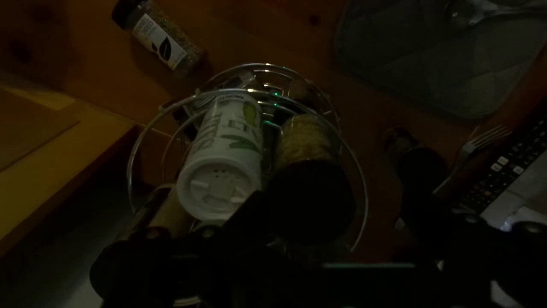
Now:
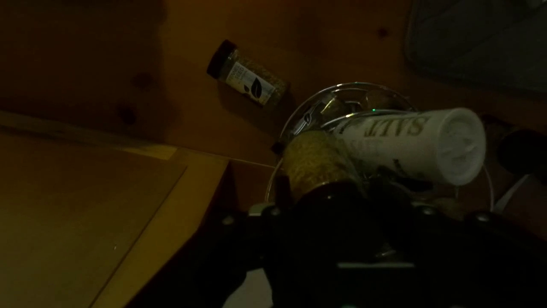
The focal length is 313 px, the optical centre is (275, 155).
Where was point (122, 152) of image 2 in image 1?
[2, 91]
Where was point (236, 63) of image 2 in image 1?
[146, 15]
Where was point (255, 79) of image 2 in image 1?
[165, 39]
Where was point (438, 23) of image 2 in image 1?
[369, 23]
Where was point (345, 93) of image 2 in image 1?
[267, 76]
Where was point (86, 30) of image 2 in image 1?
out of view
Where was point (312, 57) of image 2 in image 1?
[238, 29]
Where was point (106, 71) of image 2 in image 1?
out of view
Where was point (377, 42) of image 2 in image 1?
[307, 29]
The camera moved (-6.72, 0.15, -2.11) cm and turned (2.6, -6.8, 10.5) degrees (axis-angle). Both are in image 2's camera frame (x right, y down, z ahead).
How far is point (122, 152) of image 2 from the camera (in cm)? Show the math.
In image 1: (2, 91)
Lens distortion: small
Corrected for the turn = (2, 91) rotated by (-2.6, 6.8, -10.5) degrees = (57, 153)
Parallax in x = 57 - 122 = -65 px
Pixels from centre = 57 - 275 = -218 px
Depth = (focal length · move right - pixels from centre · move ahead) / parallax = (313 · (-6.72) - (-218) · (-2.11)) / (-65) = (-2103.36 - 459.98) / (-65) = -2563.34 / (-65) = 39.4 cm
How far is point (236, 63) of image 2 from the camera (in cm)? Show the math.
In image 1: (146, 15)
Lens distortion: small
Corrected for the turn = (146, 15) rotated by (-2.6, 6.8, -10.5) degrees = (169, 58)
Parallax in x = 169 - 236 = -67 px
Pixels from centre = 169 - 275 = -106 px
Depth = (focal length · move right - pixels from centre · move ahead) / parallax = (313 · (-6.72) - (-106) · (-2.11)) / (-67) = (-2103.36 - 223.66) / (-67) = -2327.02 / (-67) = 34.7 cm
